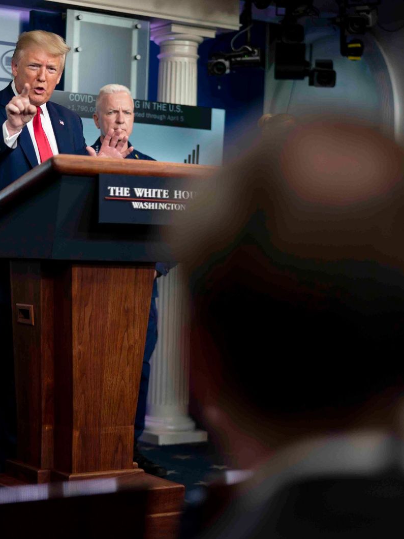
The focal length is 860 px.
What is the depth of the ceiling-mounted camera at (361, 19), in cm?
547.7
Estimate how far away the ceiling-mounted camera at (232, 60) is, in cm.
515.6
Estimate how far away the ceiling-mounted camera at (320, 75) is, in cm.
568.8
